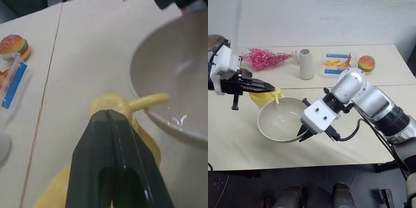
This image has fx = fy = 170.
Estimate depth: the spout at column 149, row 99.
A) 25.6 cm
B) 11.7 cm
B
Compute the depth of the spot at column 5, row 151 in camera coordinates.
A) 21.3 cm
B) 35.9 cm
B
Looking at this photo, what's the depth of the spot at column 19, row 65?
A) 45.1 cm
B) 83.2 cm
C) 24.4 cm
A
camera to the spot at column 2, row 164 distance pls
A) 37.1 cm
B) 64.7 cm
A
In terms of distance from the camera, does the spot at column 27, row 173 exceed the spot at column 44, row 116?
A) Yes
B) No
B
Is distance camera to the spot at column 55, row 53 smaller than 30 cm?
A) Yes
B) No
B
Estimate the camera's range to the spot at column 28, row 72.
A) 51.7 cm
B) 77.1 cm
A
